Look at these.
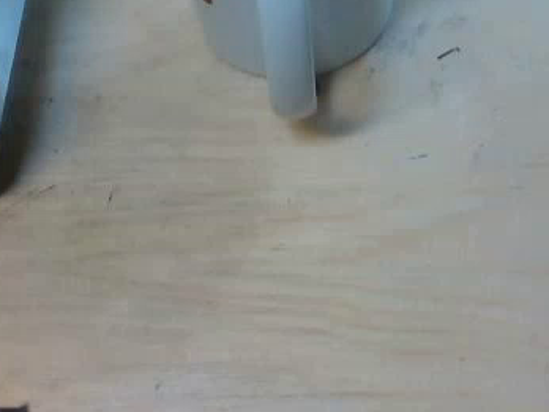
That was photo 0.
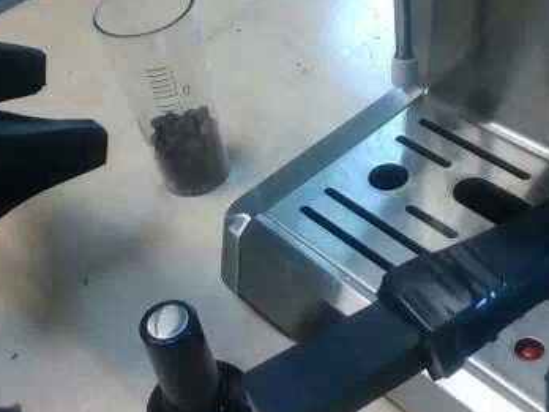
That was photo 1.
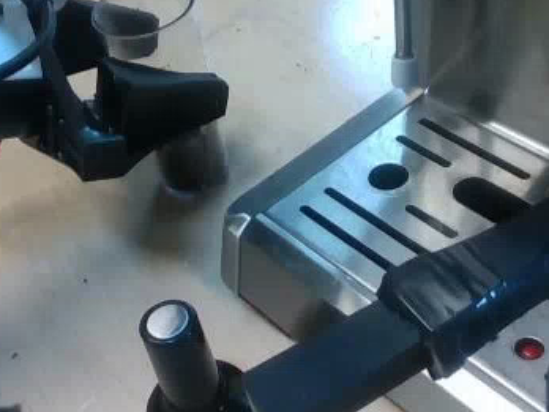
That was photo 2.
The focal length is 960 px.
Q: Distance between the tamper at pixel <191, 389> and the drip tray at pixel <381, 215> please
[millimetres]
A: roughly 114 millimeters
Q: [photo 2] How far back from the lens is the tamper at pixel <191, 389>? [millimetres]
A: roughly 405 millimeters
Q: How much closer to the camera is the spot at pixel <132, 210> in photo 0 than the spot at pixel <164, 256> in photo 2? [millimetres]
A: 168 millimeters
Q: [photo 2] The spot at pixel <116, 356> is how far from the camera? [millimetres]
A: roughly 474 millimeters
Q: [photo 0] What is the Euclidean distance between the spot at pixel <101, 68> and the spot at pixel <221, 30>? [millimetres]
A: roughly 57 millimeters
